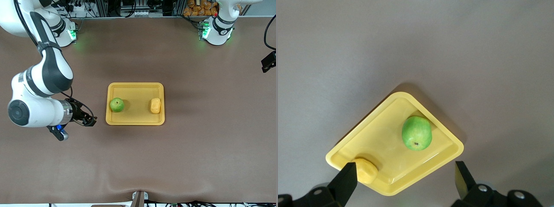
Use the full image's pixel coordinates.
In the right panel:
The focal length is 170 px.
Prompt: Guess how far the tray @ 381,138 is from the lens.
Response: 47.4 cm.

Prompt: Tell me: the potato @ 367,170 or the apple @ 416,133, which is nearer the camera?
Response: The apple.

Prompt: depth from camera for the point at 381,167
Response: 53.6 cm.

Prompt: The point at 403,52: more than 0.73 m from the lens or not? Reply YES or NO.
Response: NO.

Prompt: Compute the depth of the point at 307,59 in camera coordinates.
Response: 36.4 cm.

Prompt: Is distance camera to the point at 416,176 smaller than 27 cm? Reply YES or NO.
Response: NO.

